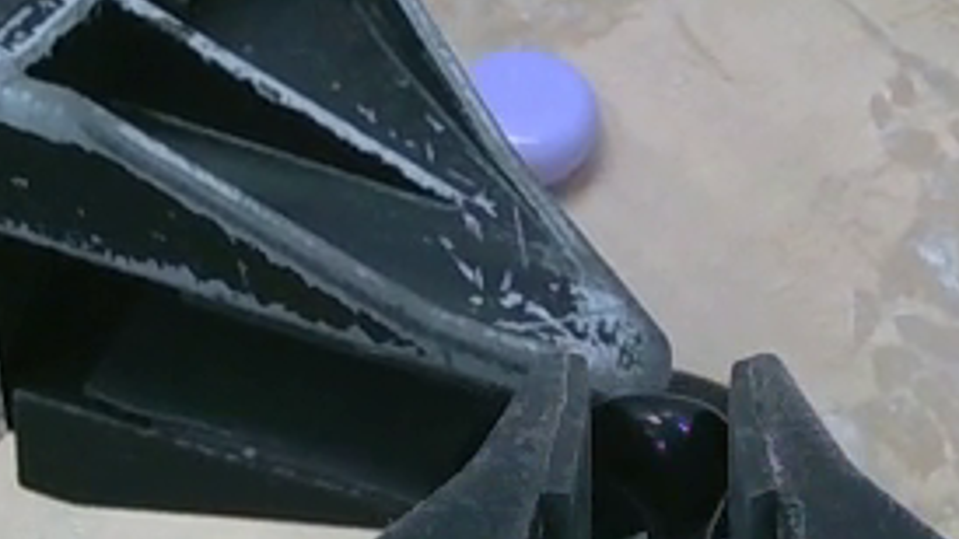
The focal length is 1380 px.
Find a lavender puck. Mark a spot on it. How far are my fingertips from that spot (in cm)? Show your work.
Where the fingertips would meet: at (663, 384), depth ≈ 15.0 cm
Lavender puck: at (540, 110), depth ≈ 42.8 cm
Forward = object depth − fingertip depth = 42.8 − 15.0 = 27.8 cm
Right of the fingertips ≈ -4.0 cm
Down from the fingertips ≈ -5.6 cm
Distance = √(forward² + right² + down²) = √(27.8² + (-4.0)² + (-5.6)²) = 28.6 cm
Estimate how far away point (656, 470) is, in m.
0.153
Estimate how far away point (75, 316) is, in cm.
17.7
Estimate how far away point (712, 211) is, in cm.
43.9
